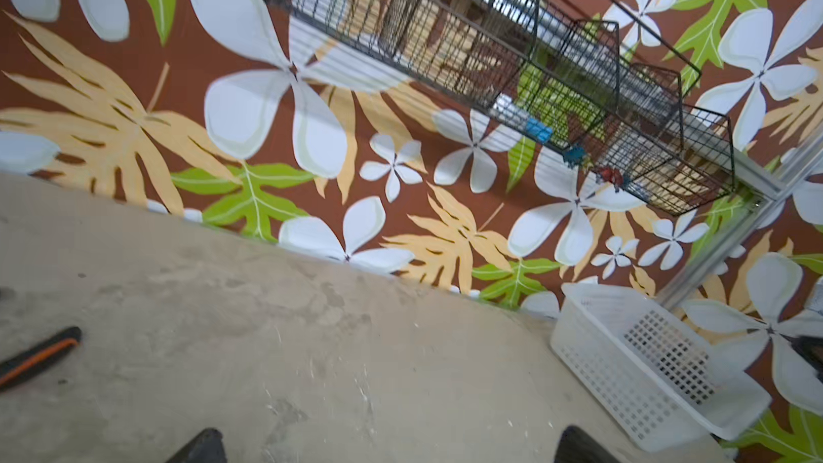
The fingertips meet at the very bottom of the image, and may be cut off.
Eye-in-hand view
1. Fingertips: closer than 0.18 m to the pliers seen at <6, 367>? Return a boolean.
false
